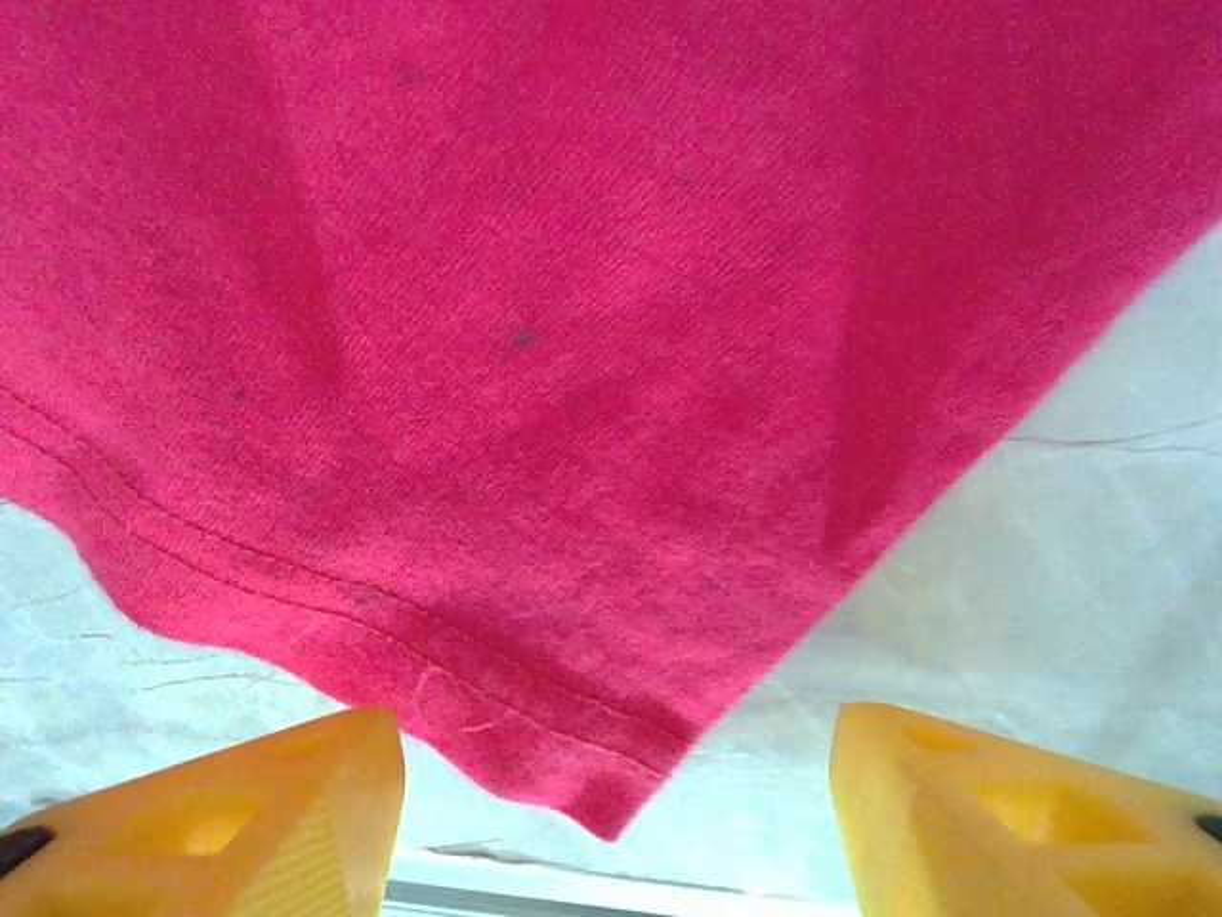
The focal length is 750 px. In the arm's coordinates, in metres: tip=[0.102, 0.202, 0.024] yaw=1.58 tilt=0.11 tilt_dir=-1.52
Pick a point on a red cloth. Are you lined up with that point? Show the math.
Red cloth: pixel (485, 363)
Where the gripper would land: (625, 660)
Error right in the image ~ -0.016 m
Error up in the image ~ 0.043 m
Image right, in the arm's axes = (cos(yaw), sin(yaw)) = (cos(1.58), sin(1.58)) = (-0.009, 1.000)
Image up, in the arm's axes = (-sin(yaw), cos(yaw)) = (-1.000, -0.009)
Move = error right * image right + error up * image up = -0.016 * (-0.009, 1.000) + 0.043 * (-1.000, -0.009) = (-0.043, -0.016) m
Target = tip + move = (0.102, 0.202) + (-0.043, -0.016) = (0.059, 0.186) m
Length of the move = sqrt((-0.043)**2 + (-0.016)**2) = 0.046 m
Lined up (within 0.02 m)? 0.046 >= 0.02, so no
